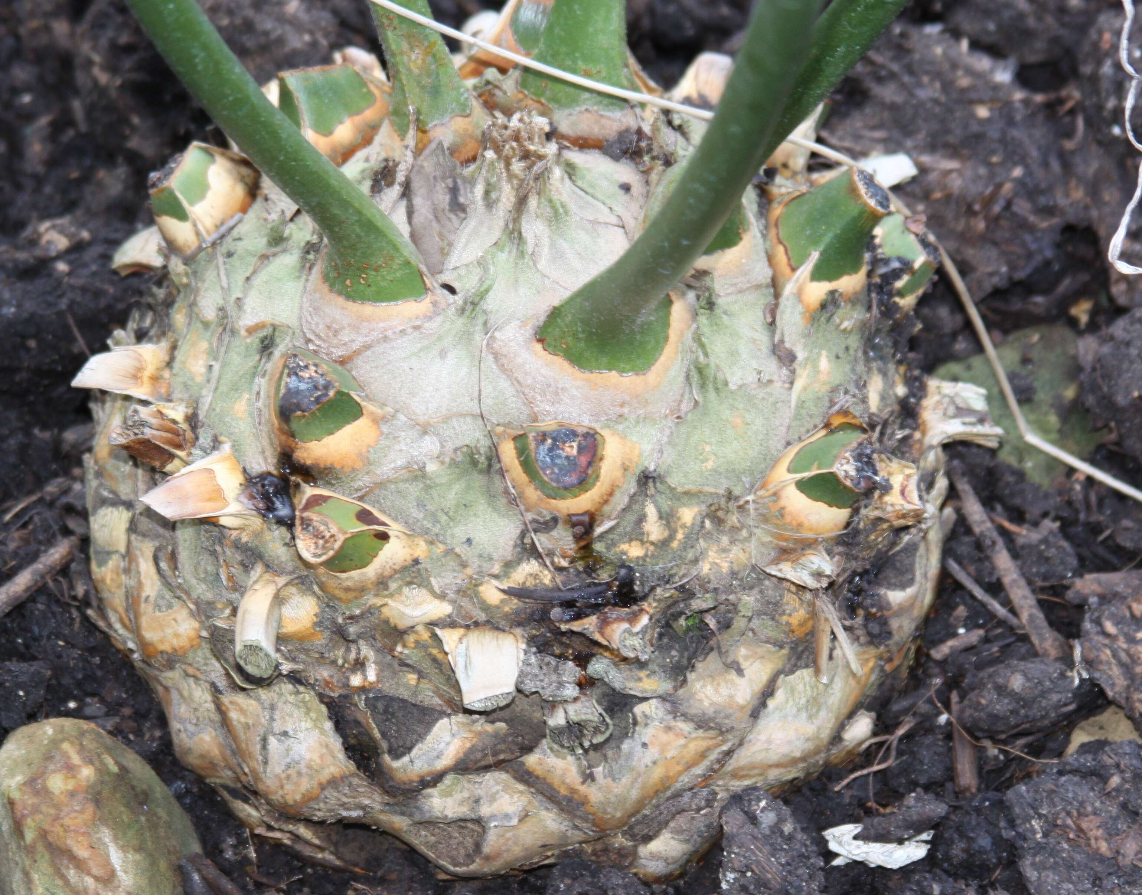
Measure the wood chip at 1010,573 to the white paper scrap at 874,849, straight line. Give it in centimetres. Round it. Return JSON.
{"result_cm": 8}
The white paper scrap at 874,849 is how far from the camera in centimetres? Round it. Return JSON.
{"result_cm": 36}
What gripper opening do I need for the white paper scrap at 874,849 in centimetres? Round it. Return JSON.
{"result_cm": 1}
Which item takes up more length in the real world, the wood chip at 1010,573 or the white paper scrap at 874,849? Return JSON.
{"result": "wood chip"}
